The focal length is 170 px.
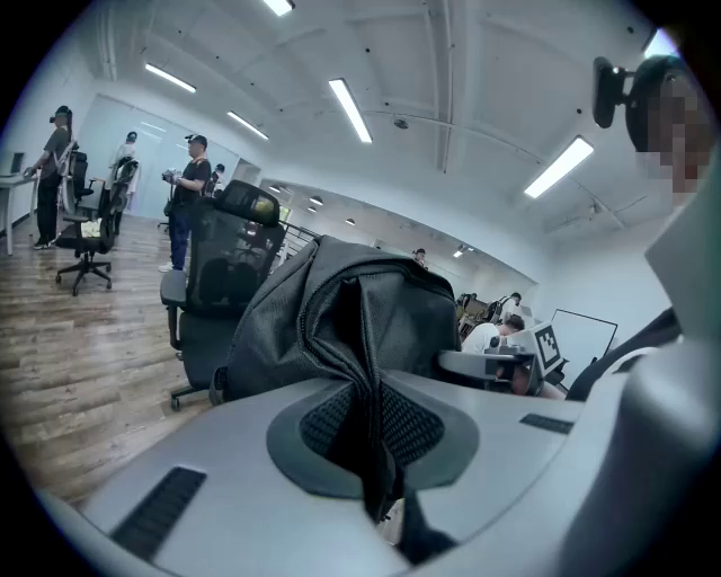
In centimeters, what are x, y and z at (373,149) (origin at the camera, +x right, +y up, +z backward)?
(24.2, 306.9, -317.1)

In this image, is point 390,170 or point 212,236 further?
point 390,170

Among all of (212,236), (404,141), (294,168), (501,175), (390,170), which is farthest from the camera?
(294,168)

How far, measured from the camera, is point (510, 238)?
8.601ft

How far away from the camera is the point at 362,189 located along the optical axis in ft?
11.57

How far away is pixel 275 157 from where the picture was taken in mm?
4075

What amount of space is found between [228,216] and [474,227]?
3694 mm

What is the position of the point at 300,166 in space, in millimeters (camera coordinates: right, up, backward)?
(-1698, 3306, -3919)

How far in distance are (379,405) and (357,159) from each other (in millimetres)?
4438

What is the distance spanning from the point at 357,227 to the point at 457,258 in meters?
3.55

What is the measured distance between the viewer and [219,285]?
0.75 meters

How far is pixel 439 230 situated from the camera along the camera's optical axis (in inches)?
122.74

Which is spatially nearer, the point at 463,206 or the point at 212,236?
the point at 212,236

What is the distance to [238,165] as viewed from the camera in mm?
3737

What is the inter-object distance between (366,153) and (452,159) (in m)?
1.85

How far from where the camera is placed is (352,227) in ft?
19.22

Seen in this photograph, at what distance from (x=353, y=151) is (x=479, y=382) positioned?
179.12 inches

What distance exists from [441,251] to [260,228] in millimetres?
5446

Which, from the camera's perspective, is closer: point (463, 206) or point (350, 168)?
point (463, 206)

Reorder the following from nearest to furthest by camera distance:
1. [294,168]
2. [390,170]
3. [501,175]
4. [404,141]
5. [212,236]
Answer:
[212,236], [501,175], [404,141], [390,170], [294,168]

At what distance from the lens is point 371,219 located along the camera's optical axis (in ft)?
18.59

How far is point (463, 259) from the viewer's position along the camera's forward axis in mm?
4961

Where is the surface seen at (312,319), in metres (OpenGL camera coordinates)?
(-0.031, -0.020, -0.102)
